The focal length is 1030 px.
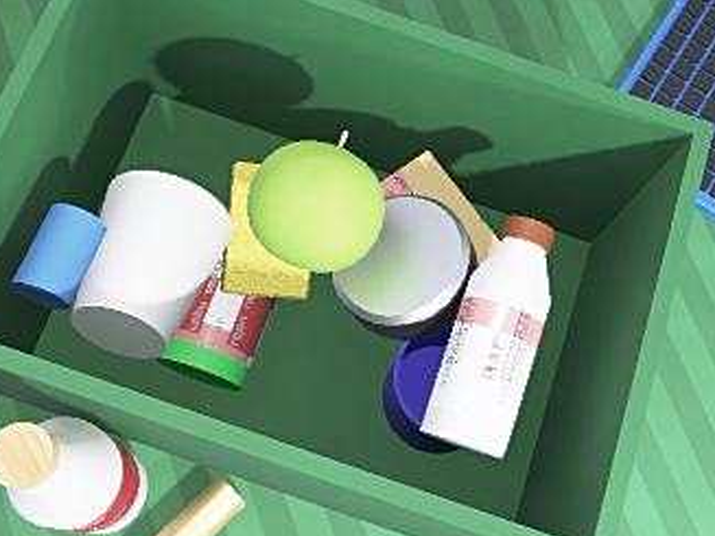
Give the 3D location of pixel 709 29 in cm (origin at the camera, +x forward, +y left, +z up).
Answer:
(83.3, -29.1, 19.7)

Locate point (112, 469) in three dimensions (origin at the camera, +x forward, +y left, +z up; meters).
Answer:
(0.591, 0.136, -0.112)

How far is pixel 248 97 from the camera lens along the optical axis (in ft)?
2.457

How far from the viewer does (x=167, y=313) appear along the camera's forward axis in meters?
0.611

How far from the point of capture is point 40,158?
0.623m

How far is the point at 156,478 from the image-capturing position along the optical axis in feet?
2.391

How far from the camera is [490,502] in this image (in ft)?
2.411

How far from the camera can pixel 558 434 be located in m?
0.681

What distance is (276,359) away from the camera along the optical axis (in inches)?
29.63

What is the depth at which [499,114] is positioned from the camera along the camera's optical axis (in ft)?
2.106

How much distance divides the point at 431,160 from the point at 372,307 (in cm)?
12.8

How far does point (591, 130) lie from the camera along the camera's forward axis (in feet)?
2.035

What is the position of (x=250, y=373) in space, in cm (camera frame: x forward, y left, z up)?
(74.9, 7.6, -7.5)
